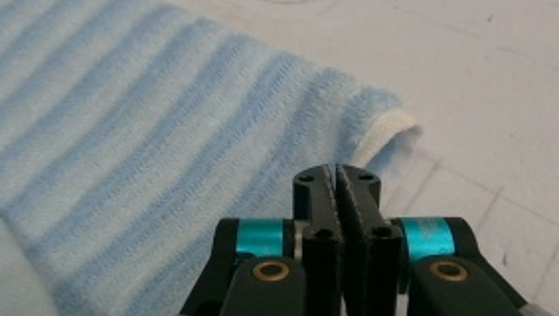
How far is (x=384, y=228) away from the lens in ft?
0.25

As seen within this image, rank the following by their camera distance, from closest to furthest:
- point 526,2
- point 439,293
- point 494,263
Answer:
1. point 439,293
2. point 494,263
3. point 526,2

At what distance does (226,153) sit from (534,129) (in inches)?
3.83

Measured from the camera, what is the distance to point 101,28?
0.18 m

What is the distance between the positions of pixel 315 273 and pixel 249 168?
5.1 centimetres

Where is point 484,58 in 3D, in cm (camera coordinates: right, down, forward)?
(7.4, -3.6, 15.4)

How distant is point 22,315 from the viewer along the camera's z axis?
0.373 feet

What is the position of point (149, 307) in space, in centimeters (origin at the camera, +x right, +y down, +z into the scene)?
(-3.4, 3.9, 11.0)

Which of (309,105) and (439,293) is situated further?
(309,105)

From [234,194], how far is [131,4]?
0.11 meters

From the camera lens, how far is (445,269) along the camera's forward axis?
6.7cm

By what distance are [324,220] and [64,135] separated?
10.9 cm

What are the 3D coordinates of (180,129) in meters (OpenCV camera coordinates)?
(-0.032, -0.009, 0.143)

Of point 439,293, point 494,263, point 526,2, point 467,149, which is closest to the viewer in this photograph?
point 439,293

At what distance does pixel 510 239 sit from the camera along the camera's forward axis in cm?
11.5

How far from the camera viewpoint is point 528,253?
4.44 inches

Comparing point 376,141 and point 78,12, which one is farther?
point 78,12

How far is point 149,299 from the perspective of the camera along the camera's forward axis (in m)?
0.11

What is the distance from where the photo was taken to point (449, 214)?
4.77 inches

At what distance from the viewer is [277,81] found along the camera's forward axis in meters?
0.14

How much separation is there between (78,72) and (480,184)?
5.78 inches

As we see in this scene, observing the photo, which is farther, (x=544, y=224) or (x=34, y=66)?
(x=34, y=66)

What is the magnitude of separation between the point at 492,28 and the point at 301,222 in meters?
0.13
